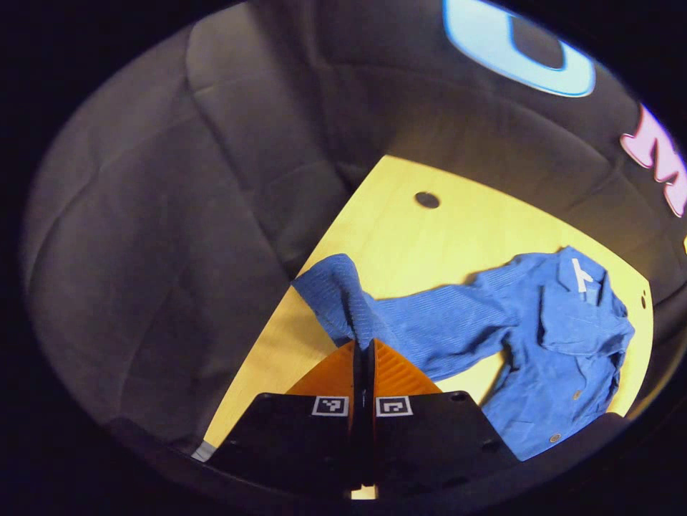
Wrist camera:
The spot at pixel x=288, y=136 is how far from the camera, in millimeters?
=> 454 millimeters
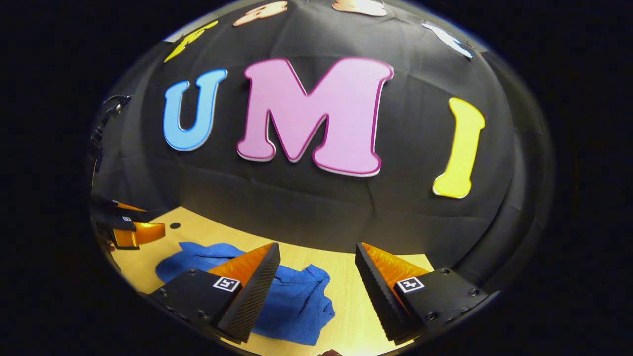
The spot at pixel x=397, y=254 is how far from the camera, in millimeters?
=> 460 millimeters
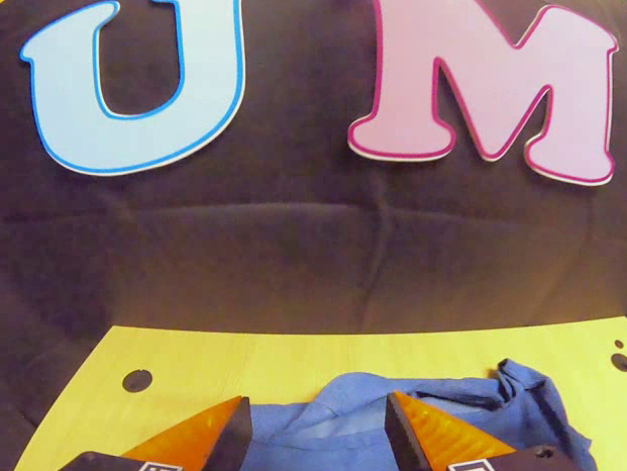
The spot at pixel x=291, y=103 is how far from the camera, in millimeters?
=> 235 millimeters
